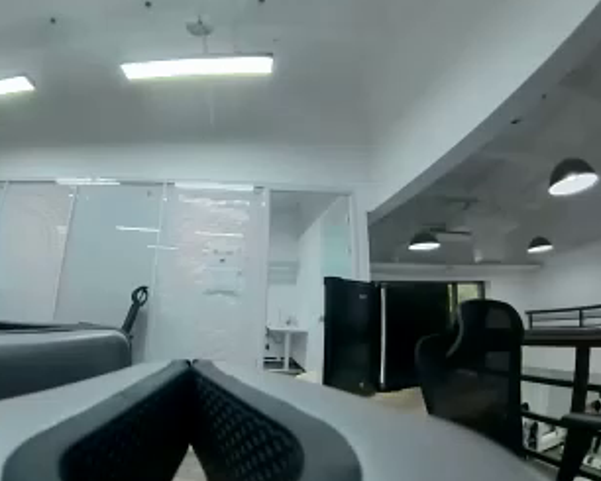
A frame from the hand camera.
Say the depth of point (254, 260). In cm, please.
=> Point (254, 260) sits about 293.7cm away.
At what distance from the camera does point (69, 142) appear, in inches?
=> The camera is 112.0in from point (69, 142).
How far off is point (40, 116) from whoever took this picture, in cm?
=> Point (40, 116) sits about 286.2cm away.
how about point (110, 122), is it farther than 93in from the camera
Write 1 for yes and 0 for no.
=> 1
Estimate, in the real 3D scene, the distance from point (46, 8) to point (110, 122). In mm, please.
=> The distance is about 1630mm.
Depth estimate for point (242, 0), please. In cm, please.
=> Depth: 221.6cm.
